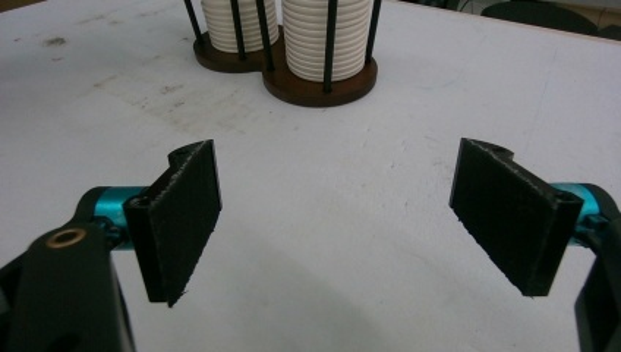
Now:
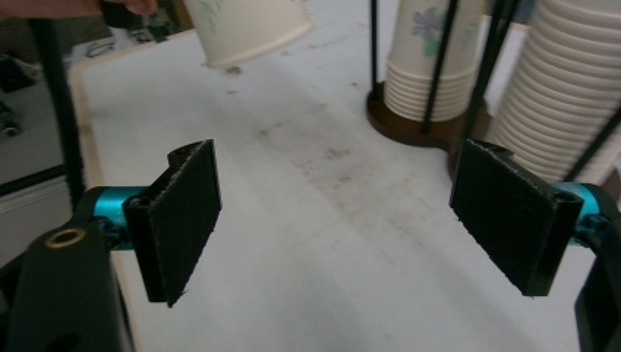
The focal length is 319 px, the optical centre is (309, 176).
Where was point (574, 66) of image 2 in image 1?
out of view
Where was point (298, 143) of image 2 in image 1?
[133, 87]
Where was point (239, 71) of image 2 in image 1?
[63, 41]
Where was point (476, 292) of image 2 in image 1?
[283, 149]
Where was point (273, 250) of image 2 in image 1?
[114, 164]
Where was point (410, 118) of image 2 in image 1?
[231, 51]
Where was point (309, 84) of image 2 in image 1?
[142, 43]
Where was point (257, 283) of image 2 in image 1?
hidden
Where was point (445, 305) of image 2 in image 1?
[261, 162]
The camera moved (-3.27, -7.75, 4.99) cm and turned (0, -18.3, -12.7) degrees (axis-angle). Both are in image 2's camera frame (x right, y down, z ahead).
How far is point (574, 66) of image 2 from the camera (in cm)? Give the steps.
Same point in image 1: out of view, so can't triangulate
Estimated depth: about 14.8 cm
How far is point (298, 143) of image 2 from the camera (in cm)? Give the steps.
Same point in image 1: (133, 87)
Lens distortion: small
Without the rotation = (133, 87) rotated by (0, 18.3, 12.7) degrees = (269, 74)
Shift in y = 74 - 143 = -69 px
Pixels from centre = 74 - 176 = -102 px
Depth = (focal length * move down - pixels from centre * move ahead) / shift = (319 * (-7.75) - (-102) * 4.99) / (-69) = (-2472.25 - (-508.98)) / (-69) = -1963.27 / (-69) = 28.5 cm
